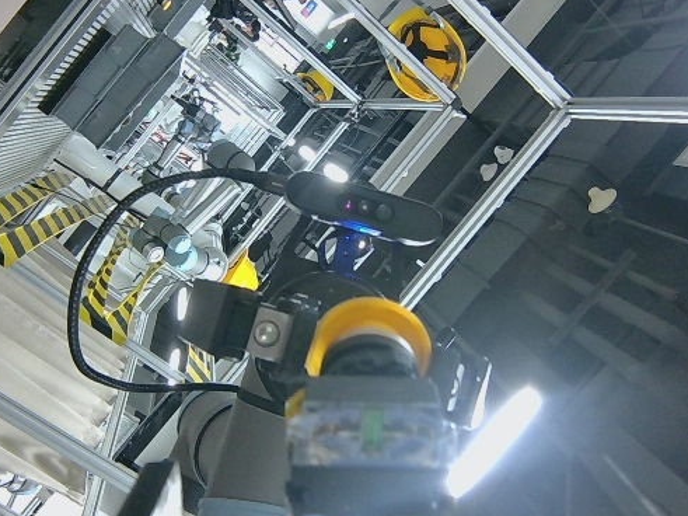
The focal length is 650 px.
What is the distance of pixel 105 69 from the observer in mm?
1842

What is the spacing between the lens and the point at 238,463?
428 mm

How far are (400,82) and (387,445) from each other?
5.731 feet

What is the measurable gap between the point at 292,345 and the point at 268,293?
0.086 metres

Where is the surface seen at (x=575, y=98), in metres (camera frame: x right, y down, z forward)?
(0.443, -0.306, 1.256)

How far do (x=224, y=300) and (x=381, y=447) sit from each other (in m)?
0.079

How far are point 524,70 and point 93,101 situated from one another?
4.057ft

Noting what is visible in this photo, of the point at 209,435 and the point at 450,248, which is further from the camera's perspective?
the point at 450,248

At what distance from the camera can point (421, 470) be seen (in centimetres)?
21.7

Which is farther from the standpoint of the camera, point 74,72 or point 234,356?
point 74,72

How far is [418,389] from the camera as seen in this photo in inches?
8.76

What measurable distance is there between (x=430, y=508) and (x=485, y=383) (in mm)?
67

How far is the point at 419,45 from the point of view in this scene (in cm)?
185.4

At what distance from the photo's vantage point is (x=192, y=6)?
85.81 inches

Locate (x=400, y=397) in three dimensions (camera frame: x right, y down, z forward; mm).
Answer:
(19, 47, 223)

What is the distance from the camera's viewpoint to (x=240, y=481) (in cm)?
42.4

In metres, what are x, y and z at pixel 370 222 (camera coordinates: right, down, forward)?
(0.014, -0.019, 0.346)

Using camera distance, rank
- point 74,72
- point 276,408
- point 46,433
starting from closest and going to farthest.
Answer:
point 276,408 < point 46,433 < point 74,72

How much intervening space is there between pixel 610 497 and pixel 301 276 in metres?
0.214

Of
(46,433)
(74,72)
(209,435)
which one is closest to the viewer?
(209,435)

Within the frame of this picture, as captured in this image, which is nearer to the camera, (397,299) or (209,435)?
(397,299)

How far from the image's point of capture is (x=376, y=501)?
0.721 feet

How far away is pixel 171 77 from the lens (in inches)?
77.16
